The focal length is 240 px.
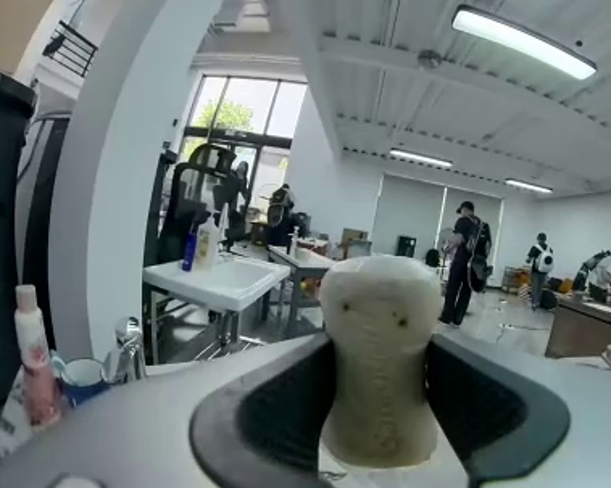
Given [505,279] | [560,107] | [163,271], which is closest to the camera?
[163,271]

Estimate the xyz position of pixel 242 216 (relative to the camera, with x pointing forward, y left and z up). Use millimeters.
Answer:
(3158, 800, 338)

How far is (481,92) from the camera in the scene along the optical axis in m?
1.666

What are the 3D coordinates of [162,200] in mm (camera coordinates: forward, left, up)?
(1229, 744, 208)

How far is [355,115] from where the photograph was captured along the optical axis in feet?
11.292

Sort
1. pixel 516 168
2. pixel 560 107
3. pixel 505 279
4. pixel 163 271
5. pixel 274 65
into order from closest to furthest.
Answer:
1. pixel 163 271
2. pixel 560 107
3. pixel 516 168
4. pixel 505 279
5. pixel 274 65

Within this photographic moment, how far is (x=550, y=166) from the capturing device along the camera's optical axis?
9.286 feet

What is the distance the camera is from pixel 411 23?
1.406 meters

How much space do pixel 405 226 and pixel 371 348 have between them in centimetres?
577.3

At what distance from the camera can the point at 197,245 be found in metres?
1.253

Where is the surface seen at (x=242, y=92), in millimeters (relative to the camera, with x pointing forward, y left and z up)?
(6089, 1890, 4017)

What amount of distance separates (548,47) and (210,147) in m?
2.272

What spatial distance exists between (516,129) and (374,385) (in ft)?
12.881

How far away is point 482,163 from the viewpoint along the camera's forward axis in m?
3.350

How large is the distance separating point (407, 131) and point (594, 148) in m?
3.016

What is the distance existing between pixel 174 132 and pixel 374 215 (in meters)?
5.681

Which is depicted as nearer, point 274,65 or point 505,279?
point 505,279

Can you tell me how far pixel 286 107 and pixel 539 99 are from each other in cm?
563.6

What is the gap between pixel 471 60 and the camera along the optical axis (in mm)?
1532

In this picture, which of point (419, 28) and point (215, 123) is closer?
point (419, 28)

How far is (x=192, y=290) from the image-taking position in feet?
3.137

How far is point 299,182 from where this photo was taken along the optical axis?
565.8 cm
